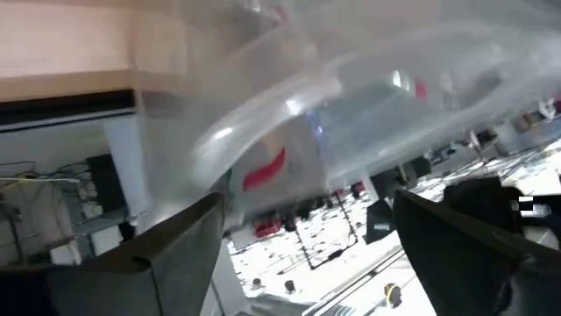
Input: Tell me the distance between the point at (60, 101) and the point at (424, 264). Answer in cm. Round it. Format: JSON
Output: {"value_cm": 27}
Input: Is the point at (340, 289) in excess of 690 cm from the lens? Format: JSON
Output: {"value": false}
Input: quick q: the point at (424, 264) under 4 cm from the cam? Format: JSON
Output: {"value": false}
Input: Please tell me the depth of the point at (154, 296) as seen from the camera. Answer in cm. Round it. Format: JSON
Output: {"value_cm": 6}
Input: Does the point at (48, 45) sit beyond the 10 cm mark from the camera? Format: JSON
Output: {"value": true}
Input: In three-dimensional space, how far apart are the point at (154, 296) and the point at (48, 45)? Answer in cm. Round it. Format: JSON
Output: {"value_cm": 19}
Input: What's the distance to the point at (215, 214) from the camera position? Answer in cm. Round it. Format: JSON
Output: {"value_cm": 9}
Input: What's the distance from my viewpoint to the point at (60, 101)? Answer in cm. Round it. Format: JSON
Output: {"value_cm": 23}
